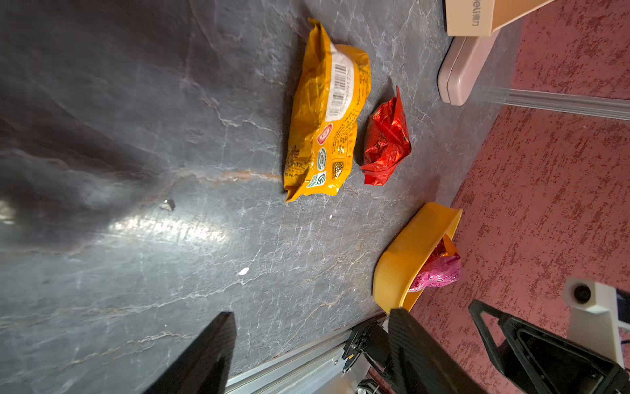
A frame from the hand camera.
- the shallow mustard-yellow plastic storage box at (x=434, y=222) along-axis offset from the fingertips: 28.9 centimeters.
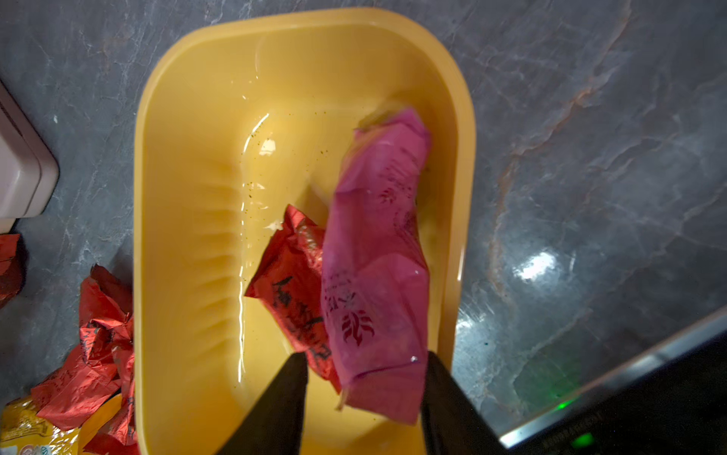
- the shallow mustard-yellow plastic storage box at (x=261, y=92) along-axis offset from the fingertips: 12.0 centimeters.
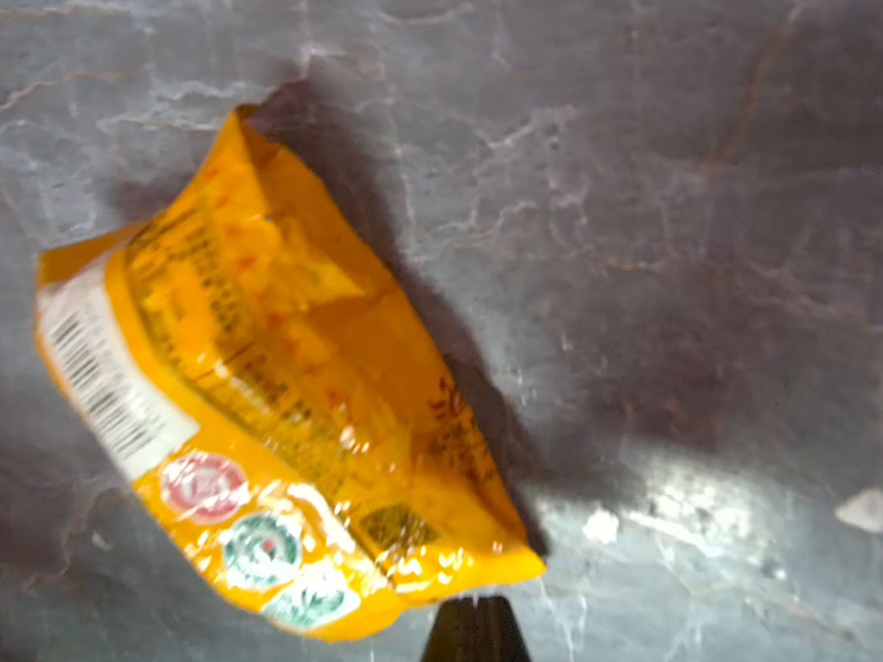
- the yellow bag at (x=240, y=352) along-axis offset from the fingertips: 1.8 centimeters.
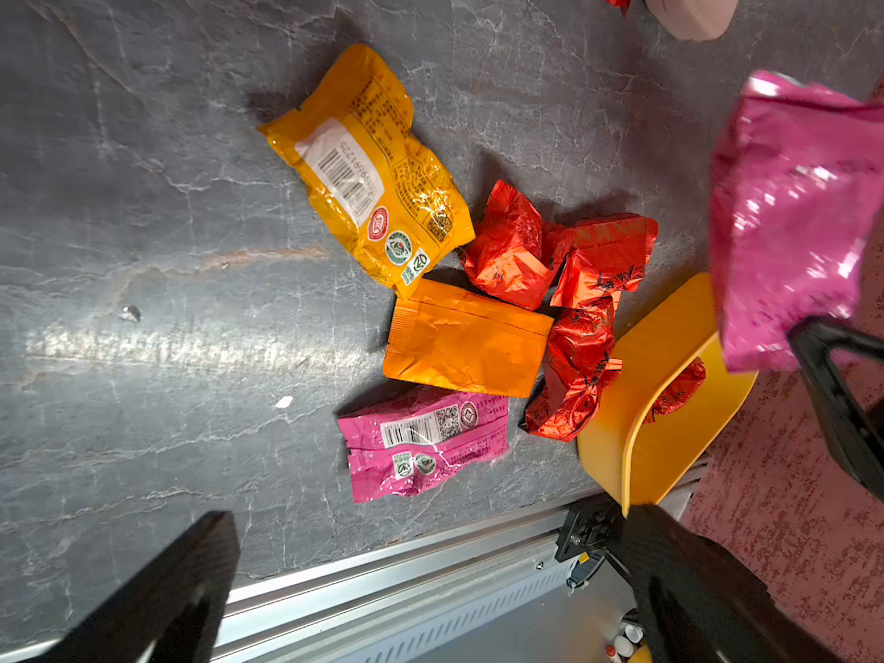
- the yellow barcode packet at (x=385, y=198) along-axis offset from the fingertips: 11.4 centimeters.
